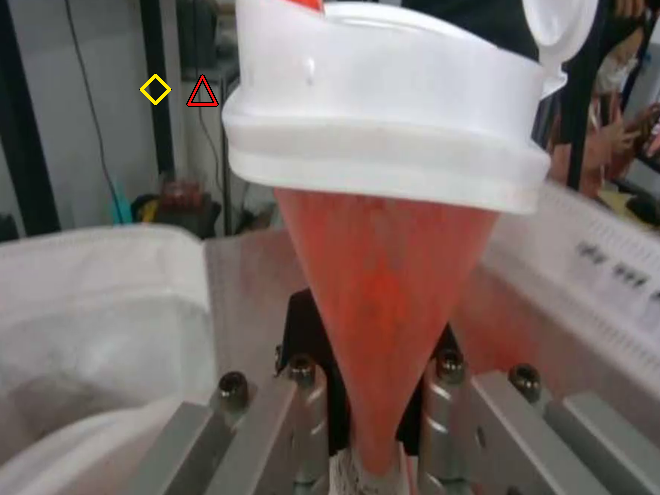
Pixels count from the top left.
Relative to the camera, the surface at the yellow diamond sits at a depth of 113.0 centimetres.
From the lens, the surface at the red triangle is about 151.4 centimetres away.
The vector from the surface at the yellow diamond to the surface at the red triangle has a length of 40.3 centimetres.
